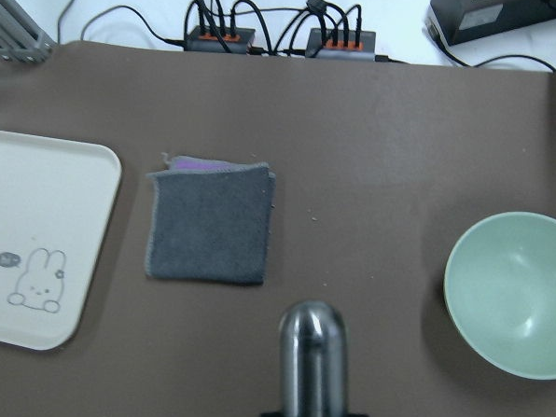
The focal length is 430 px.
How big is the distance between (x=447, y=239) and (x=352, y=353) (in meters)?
0.145

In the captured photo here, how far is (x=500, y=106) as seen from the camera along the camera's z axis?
0.461m

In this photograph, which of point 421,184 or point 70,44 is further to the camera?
point 70,44

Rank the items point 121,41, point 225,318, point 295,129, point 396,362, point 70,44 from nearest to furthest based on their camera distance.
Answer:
point 396,362
point 225,318
point 295,129
point 70,44
point 121,41

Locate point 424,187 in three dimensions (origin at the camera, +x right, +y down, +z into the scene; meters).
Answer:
(0.151, -0.021, 0.443)

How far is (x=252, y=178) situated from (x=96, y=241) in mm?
179

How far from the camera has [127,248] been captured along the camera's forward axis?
0.457m

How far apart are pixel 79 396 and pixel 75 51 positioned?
397mm

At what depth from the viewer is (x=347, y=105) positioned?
1.571ft

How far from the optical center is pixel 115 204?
472mm

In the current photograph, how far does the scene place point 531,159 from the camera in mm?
441

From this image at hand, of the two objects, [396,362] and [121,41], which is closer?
[396,362]

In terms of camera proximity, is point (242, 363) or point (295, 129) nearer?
point (242, 363)

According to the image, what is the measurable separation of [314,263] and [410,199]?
4.64 inches

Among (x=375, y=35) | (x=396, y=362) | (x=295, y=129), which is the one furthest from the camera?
(x=375, y=35)

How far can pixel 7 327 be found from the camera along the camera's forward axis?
44.3cm

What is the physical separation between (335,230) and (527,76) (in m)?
0.272

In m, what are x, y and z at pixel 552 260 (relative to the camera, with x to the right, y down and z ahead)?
(0.246, 0.047, 0.386)

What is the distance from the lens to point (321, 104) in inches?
18.99

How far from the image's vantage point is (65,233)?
1.533 feet

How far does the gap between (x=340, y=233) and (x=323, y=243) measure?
2.1cm

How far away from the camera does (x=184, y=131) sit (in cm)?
49.0

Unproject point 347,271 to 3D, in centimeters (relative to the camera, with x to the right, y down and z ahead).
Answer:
(6.9, 6.3, 42.7)
